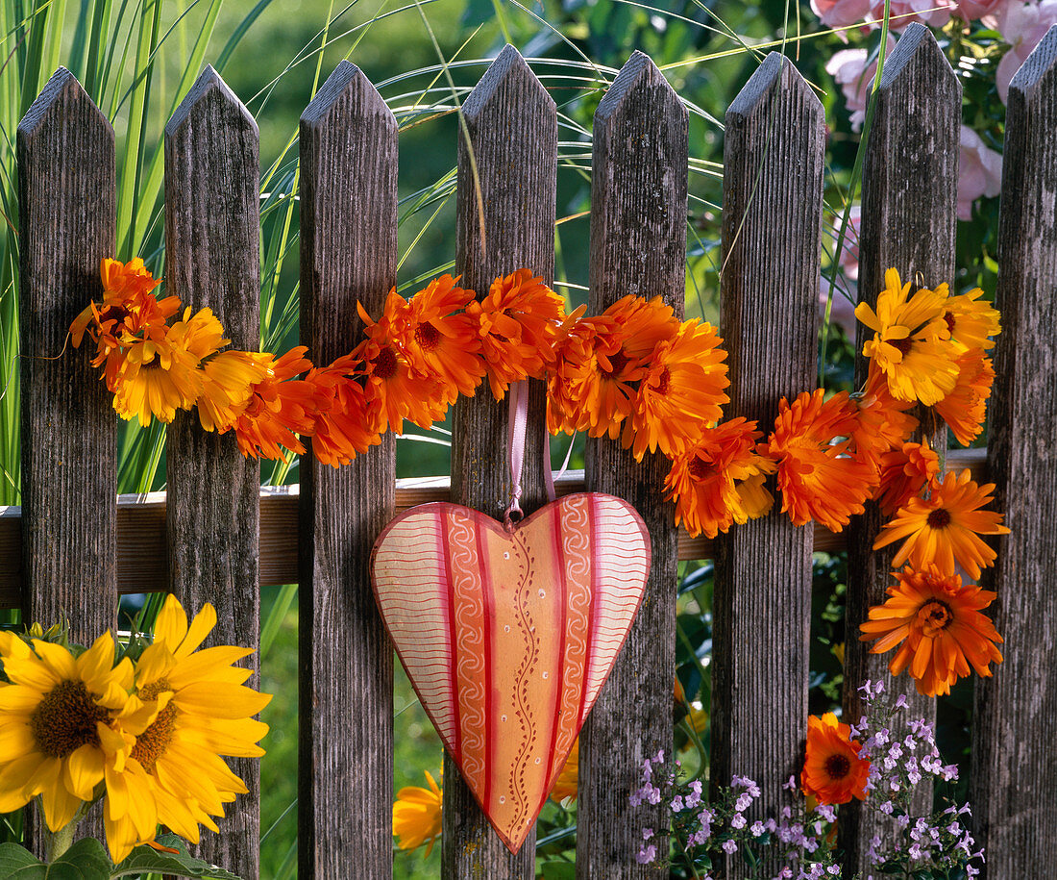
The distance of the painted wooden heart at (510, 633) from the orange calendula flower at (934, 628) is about 9 in.
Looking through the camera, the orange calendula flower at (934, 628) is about 31 in away.
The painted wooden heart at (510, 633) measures 5 in across.
